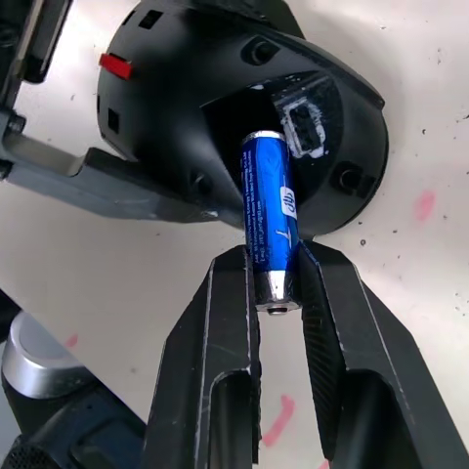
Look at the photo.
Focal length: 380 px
- grip width for the battery: 1.3 centimeters.
- estimated depth of the battery: 9.6 centimeters.
- the battery longest visible dimension: 4.9 centimeters.
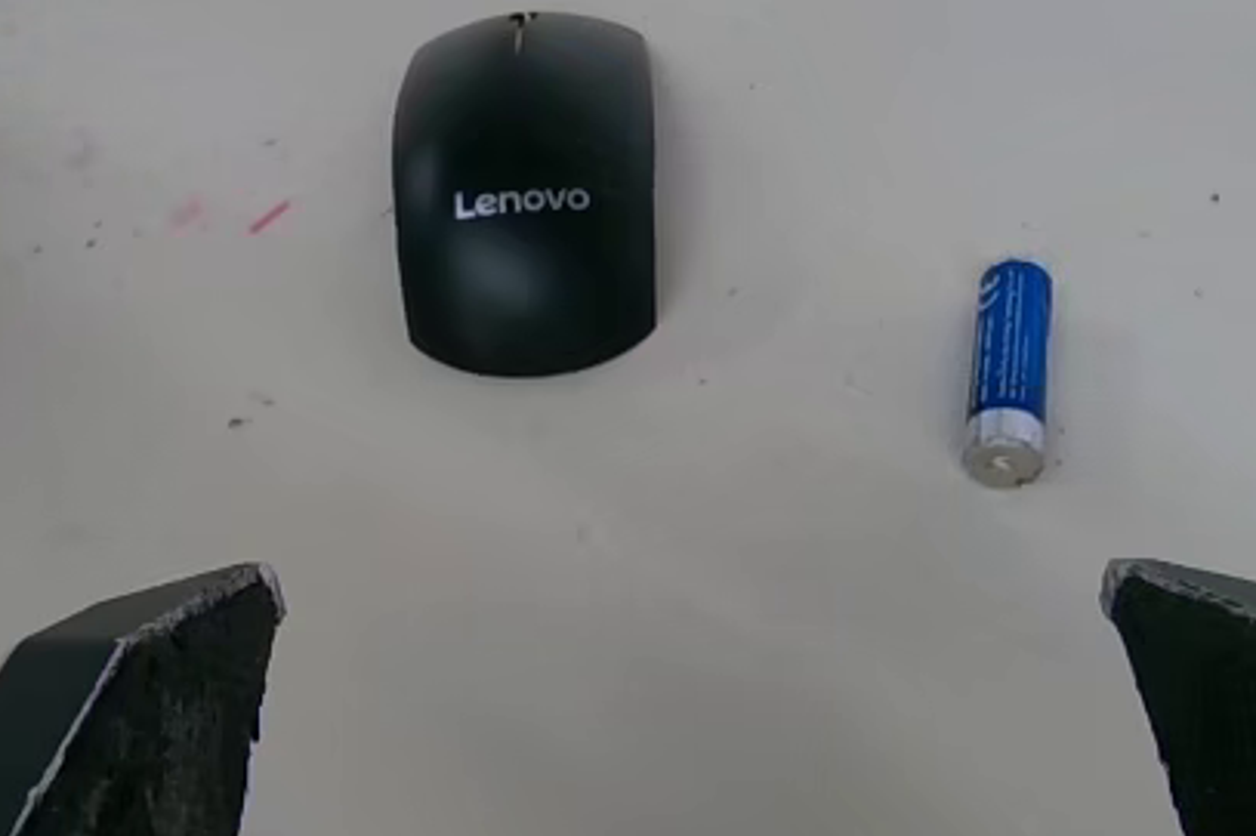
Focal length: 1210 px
- grip width for the mouse cover: 5.2 centimeters.
- estimated depth of the mouse cover: 23.2 centimeters.
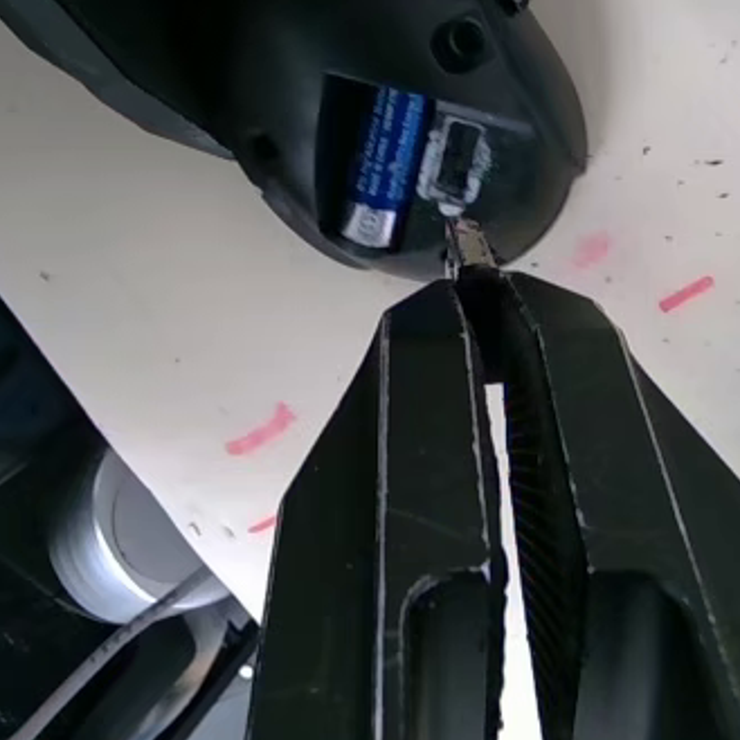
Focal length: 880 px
- grip width for the blue battery: 1.1 centimeters.
- estimated depth of the tiny receiver: 12.3 centimeters.
